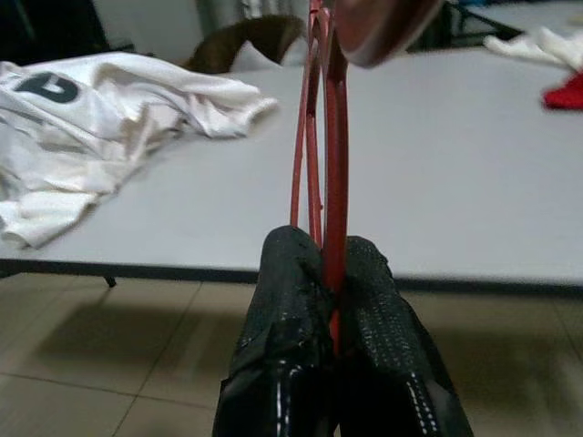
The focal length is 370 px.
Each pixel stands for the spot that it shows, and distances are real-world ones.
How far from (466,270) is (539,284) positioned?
38 mm

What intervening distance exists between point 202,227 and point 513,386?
2.874 feet

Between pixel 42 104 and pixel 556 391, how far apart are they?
42.54 inches

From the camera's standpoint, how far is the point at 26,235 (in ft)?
1.011

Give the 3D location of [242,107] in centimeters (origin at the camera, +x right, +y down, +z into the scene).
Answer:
(-6.5, -14.8, 50.4)

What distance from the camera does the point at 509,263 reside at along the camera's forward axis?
22.1 centimetres

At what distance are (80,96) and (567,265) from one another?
47.3 centimetres

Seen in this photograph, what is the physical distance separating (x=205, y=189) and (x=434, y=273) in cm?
22.6

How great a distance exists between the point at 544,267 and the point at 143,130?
1.350 feet

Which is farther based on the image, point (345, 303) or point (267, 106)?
point (267, 106)

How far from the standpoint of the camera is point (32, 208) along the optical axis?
34.0 cm

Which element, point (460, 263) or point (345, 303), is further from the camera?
point (460, 263)

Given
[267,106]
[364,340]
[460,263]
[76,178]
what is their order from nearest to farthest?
1. [364,340]
2. [460,263]
3. [76,178]
4. [267,106]

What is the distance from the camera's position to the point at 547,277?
0.208 meters

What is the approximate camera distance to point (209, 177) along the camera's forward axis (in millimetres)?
383

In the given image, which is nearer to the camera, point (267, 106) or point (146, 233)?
point (146, 233)

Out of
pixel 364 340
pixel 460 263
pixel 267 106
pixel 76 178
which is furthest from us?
pixel 267 106

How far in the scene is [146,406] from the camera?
3.007 ft

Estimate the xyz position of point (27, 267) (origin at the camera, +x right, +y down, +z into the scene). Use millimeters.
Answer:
(-214, 41, 301)

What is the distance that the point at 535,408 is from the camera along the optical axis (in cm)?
80.3

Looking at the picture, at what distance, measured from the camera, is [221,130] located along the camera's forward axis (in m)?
0.467

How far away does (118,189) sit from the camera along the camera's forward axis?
382mm

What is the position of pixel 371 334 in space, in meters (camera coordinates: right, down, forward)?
(0.013, 0.019, 0.060)
